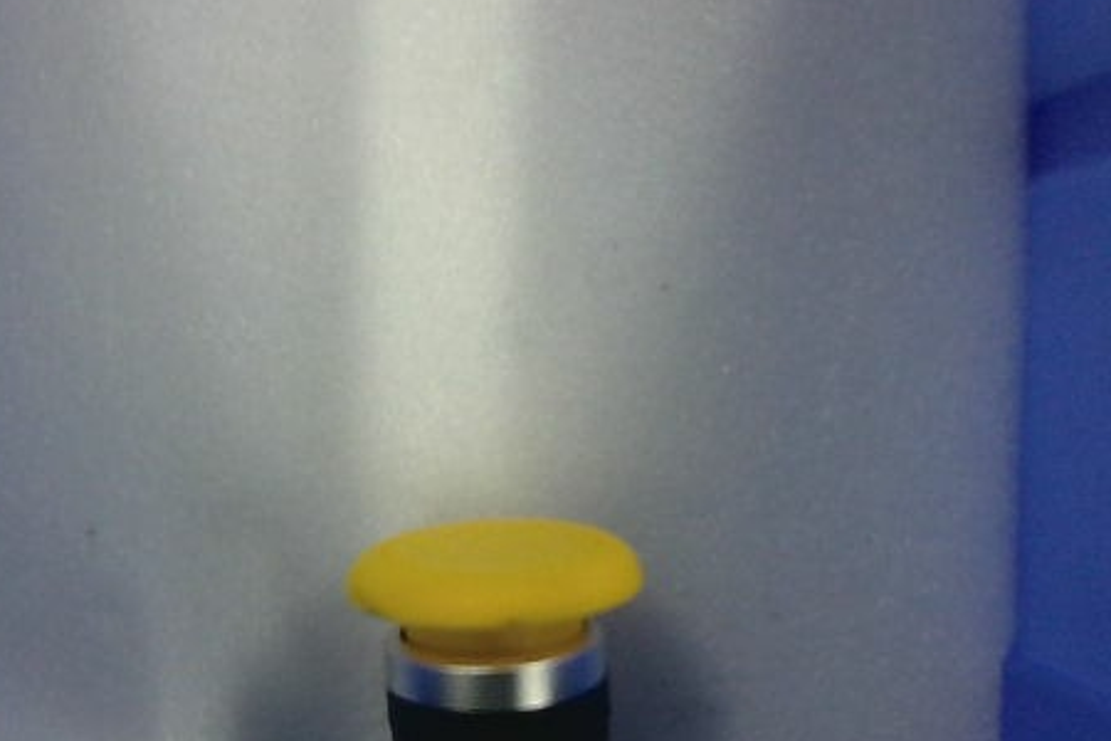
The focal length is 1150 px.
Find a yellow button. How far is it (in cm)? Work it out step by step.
Pixel: (497, 591)
Edges: (349, 590), (638, 590)
Size in the image = 638 - 349 = 289 px
Physical size ≈ 4.0 cm
Depth = focal length * physical size / size in the image = 1150 * 4.0 / 289 = 15.9 cm
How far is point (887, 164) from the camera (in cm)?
17.5
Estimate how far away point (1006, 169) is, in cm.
17.5
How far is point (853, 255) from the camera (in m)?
0.17
